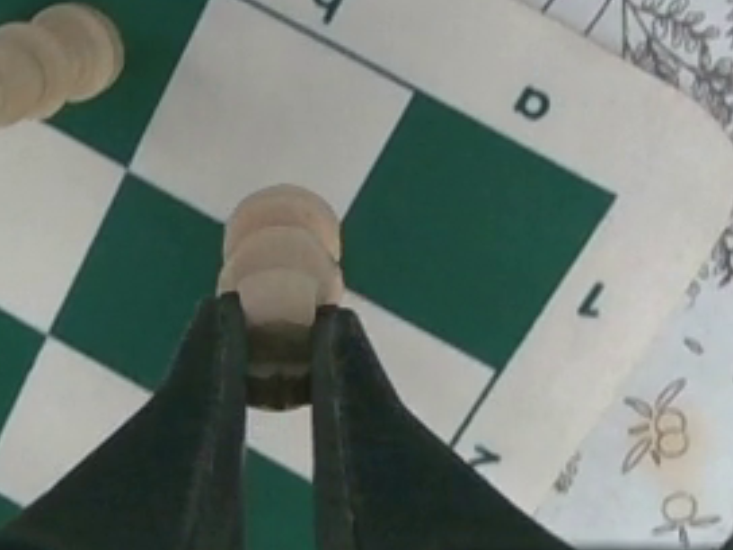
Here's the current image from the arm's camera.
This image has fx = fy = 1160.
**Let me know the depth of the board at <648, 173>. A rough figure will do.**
Roughly 7 inches.

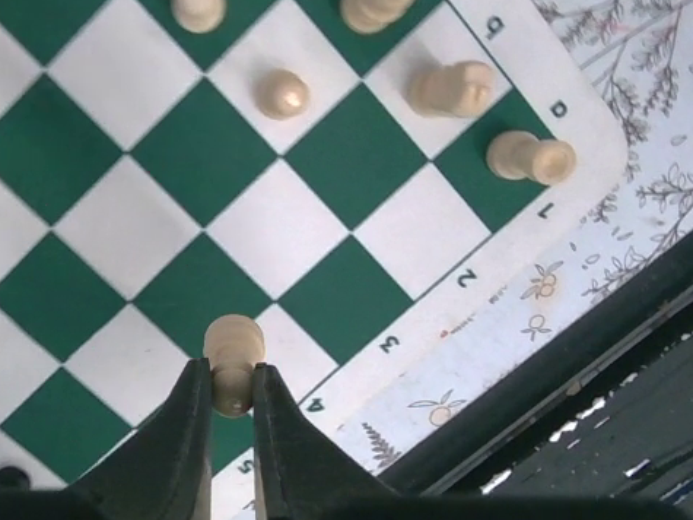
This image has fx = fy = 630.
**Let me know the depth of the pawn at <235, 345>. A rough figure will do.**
Roughly 6 inches.

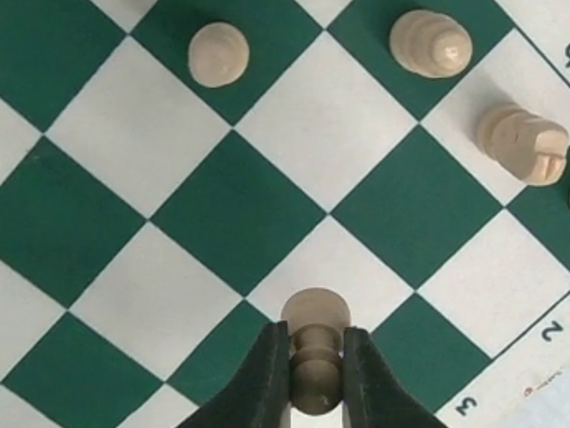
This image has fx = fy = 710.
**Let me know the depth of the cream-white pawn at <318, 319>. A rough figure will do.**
Roughly 6 inches.

